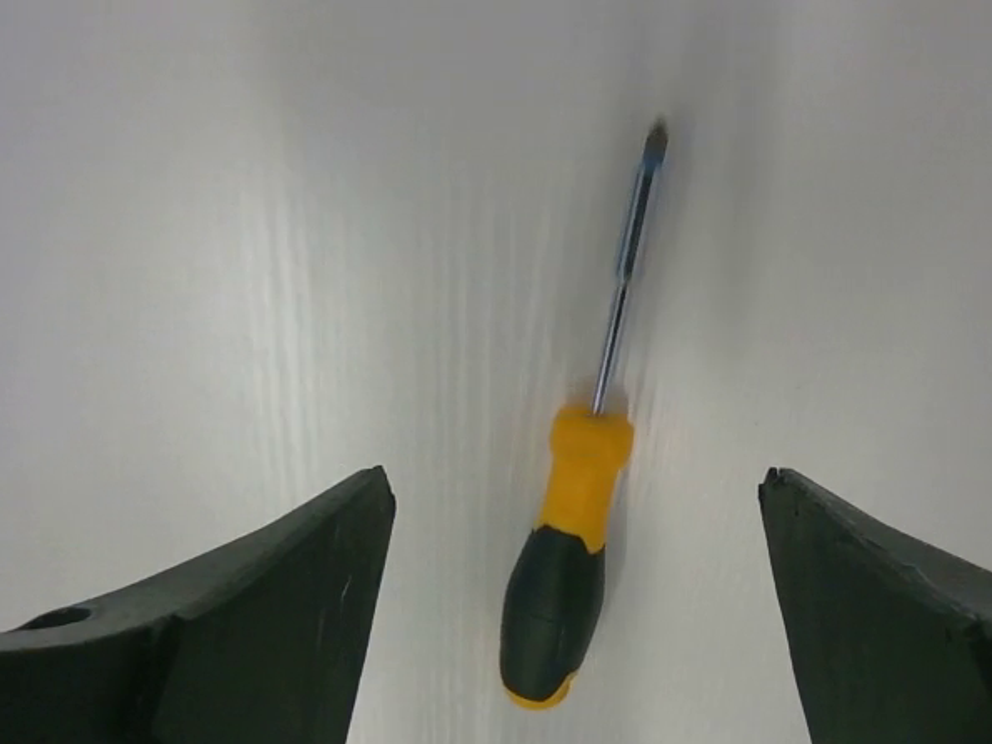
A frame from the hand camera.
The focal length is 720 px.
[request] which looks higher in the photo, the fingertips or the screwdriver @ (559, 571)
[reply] the fingertips
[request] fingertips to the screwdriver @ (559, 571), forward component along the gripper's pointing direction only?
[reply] 1.0 in
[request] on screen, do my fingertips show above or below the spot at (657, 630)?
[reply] above
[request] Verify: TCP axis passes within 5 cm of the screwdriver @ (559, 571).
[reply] nope
